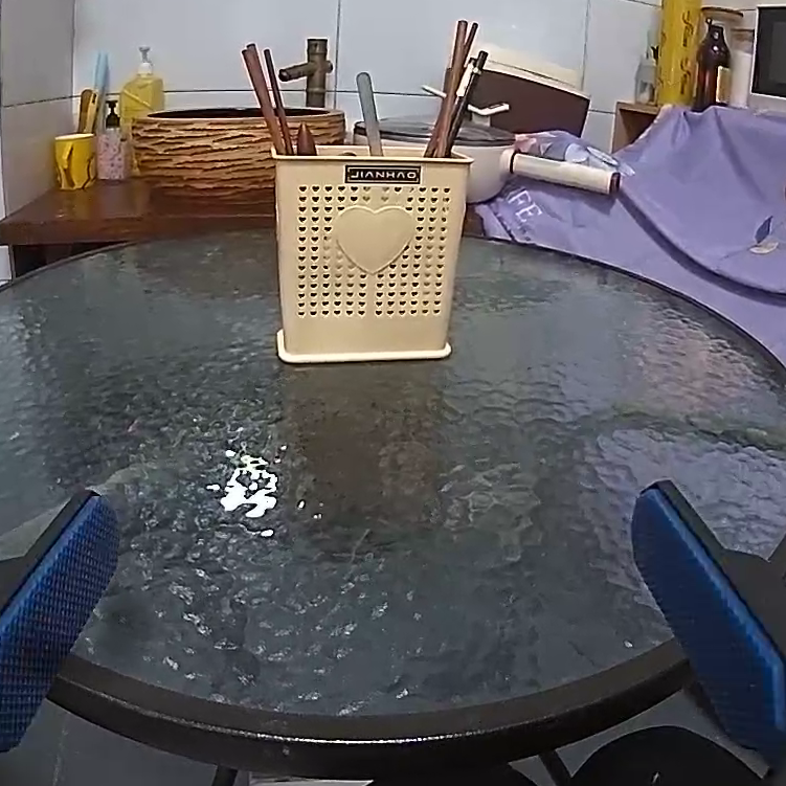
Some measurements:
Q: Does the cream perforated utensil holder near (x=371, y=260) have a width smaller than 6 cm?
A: No.
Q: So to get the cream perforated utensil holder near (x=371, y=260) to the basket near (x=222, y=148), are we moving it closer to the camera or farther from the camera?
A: farther
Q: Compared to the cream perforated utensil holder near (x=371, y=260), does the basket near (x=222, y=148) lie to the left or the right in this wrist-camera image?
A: left
